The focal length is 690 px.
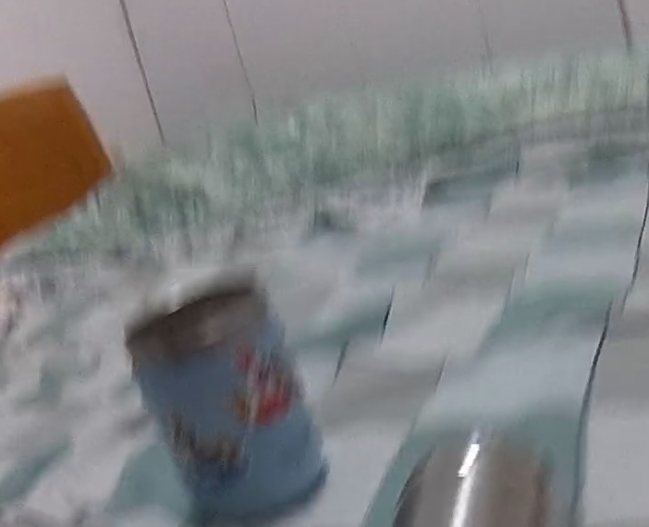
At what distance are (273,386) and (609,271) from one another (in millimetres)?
335

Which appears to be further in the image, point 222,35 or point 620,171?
point 222,35

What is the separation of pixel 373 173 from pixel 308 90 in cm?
137.5

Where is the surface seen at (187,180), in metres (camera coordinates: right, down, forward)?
(-0.279, -0.176, 1.381)

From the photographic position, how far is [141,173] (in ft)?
4.86

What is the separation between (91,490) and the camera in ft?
1.42

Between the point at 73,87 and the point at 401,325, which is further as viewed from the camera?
the point at 73,87

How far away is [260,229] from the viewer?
1.11m

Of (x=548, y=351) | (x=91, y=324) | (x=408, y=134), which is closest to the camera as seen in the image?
(x=548, y=351)

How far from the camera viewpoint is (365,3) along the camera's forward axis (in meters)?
2.22

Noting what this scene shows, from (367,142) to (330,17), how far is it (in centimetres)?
127.7

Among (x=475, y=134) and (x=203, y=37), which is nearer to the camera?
(x=475, y=134)

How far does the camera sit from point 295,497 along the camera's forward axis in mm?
349

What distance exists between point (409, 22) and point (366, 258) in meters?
1.61

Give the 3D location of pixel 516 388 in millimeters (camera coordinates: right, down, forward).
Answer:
(114, 73, 394)

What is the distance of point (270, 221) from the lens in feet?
3.69

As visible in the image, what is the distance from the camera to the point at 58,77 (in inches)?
89.18

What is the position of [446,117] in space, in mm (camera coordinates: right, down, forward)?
(188, -243, 1103)

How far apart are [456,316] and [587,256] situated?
0.15 m

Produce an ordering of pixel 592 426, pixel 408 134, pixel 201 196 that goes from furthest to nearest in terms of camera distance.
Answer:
pixel 201 196
pixel 408 134
pixel 592 426

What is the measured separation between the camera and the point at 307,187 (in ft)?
3.96

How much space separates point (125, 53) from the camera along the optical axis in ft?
8.45

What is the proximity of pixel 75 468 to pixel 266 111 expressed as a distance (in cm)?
214.7
